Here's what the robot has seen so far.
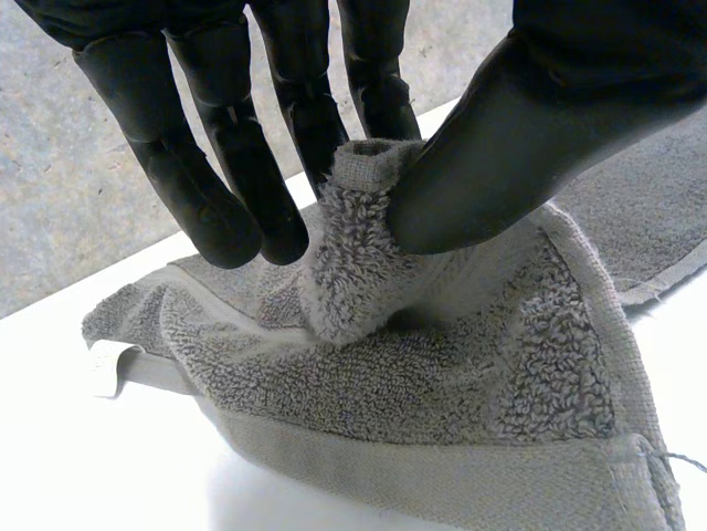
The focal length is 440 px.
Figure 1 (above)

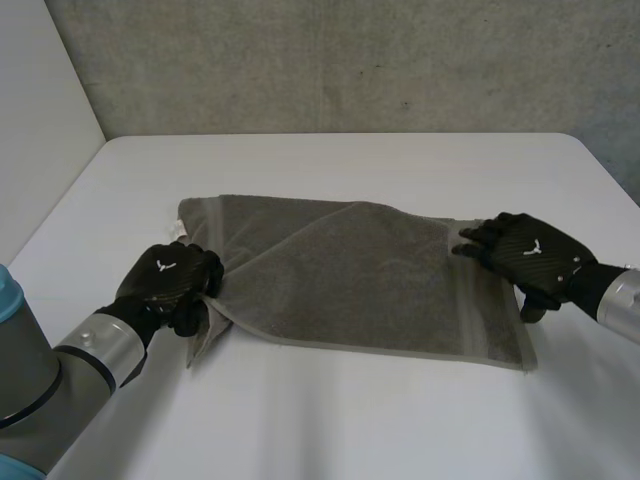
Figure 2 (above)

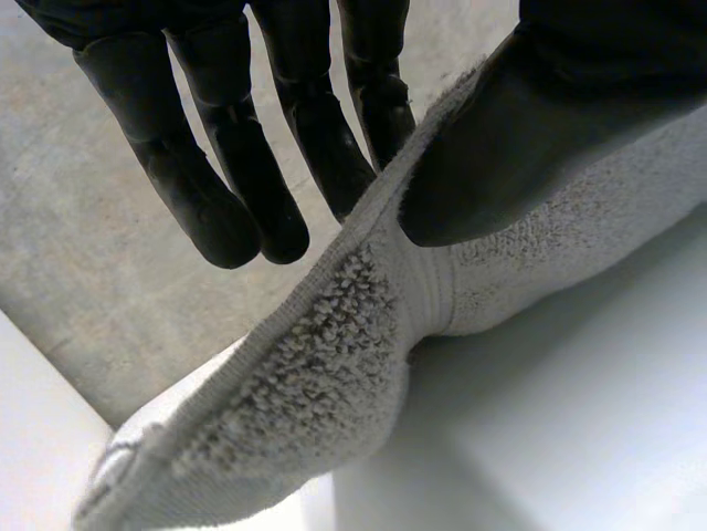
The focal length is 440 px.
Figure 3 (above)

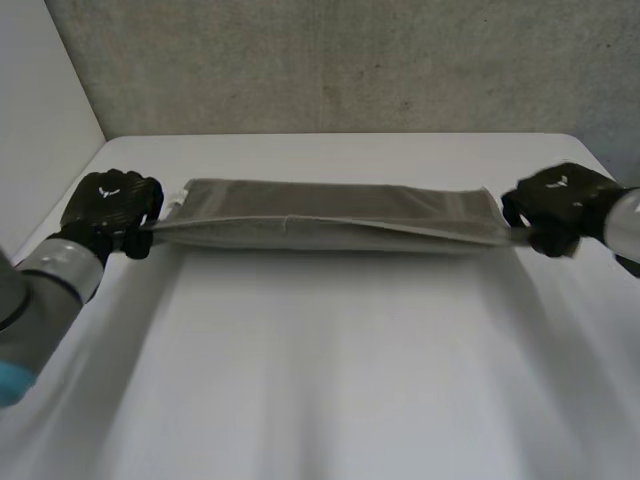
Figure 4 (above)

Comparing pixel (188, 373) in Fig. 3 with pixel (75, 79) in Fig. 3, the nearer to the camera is pixel (75, 79) in Fig. 3.
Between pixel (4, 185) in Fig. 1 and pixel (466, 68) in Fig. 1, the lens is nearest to pixel (4, 185) in Fig. 1.
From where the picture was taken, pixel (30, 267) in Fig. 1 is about 58.4 cm away.
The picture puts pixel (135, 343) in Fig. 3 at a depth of 61.0 cm.
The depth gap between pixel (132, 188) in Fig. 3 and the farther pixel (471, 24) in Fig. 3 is 10.4 cm.
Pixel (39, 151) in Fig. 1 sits 56.3 cm from the camera.
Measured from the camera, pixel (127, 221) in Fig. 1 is 63.3 cm away.
